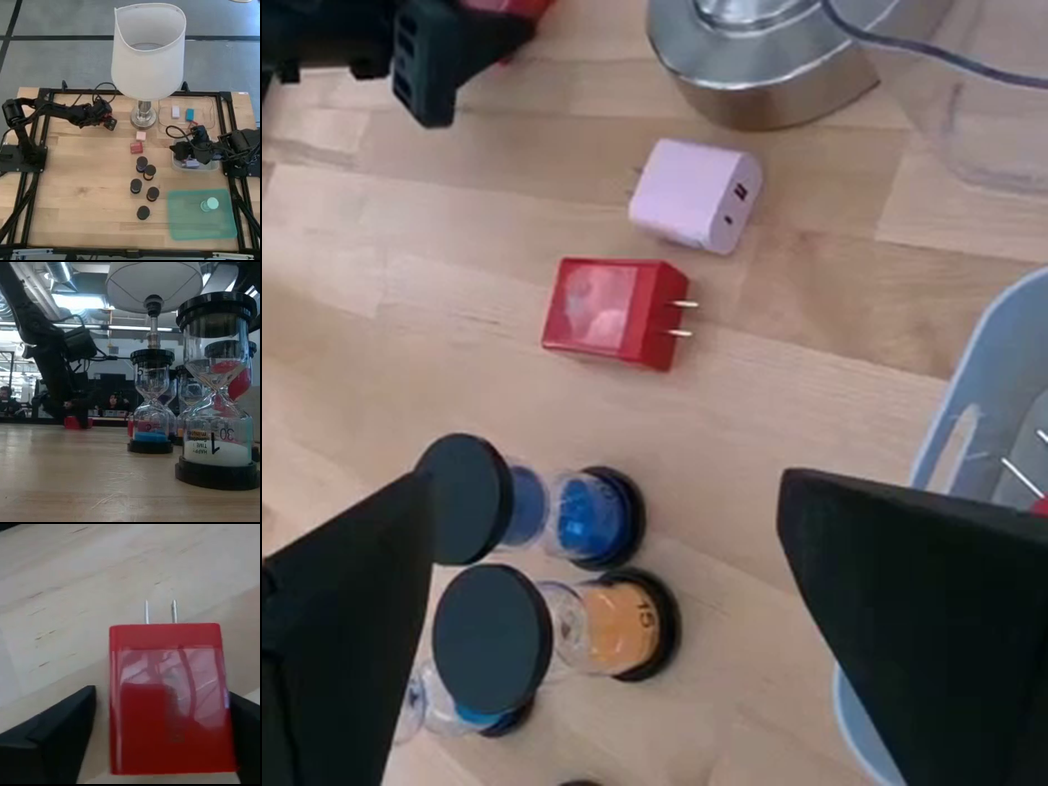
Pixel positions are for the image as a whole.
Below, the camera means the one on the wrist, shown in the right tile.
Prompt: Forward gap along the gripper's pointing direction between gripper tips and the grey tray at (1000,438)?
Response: around 11.5cm

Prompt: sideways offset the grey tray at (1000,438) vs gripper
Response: right: 13.4cm

